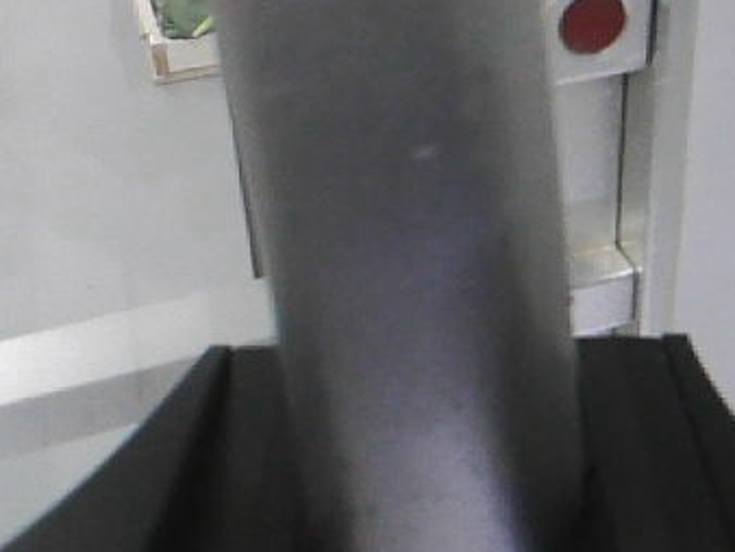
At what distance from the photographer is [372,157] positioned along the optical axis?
0.255 feet

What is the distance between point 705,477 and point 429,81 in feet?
0.131

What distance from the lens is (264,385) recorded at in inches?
4.17

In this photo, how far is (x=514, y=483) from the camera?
0.299 ft

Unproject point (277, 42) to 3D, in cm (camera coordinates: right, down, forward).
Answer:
(-0.6, -1.6, 7.4)

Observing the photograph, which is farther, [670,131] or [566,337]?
[670,131]

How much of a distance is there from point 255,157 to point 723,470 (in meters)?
0.046

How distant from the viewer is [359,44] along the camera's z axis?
73 mm

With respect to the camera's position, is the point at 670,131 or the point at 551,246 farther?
the point at 670,131

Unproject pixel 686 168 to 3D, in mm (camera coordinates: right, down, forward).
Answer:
(71, -24, 236)

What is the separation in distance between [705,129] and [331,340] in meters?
0.172

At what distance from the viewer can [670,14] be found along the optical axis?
228mm

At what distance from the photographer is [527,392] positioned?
0.088 meters

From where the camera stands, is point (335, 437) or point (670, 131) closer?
point (335, 437)

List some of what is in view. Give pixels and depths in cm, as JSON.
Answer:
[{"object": "pull handle", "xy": [405, 105], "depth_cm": 7.6}]

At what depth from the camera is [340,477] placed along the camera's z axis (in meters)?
0.090

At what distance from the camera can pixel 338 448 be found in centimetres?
8.8
